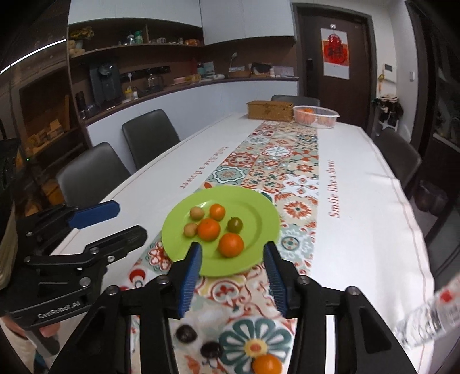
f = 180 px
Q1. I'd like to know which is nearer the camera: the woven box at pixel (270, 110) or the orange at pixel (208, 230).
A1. orange

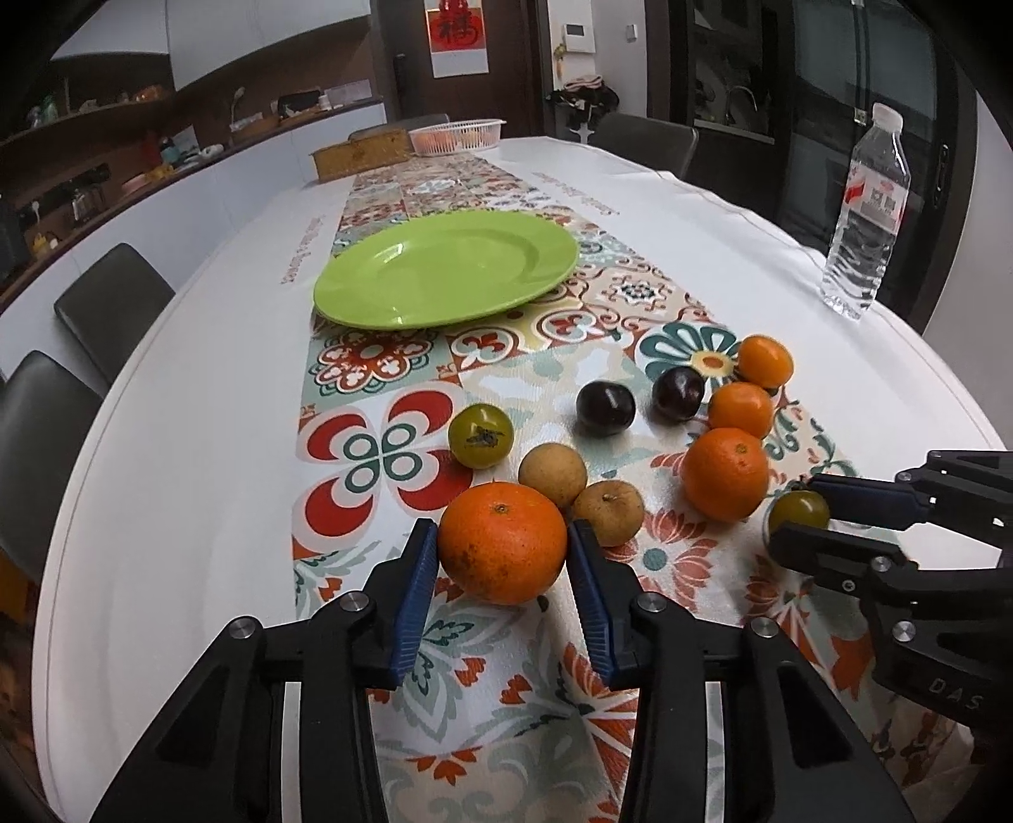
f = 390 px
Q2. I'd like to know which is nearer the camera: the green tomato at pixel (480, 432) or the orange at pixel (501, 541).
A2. orange

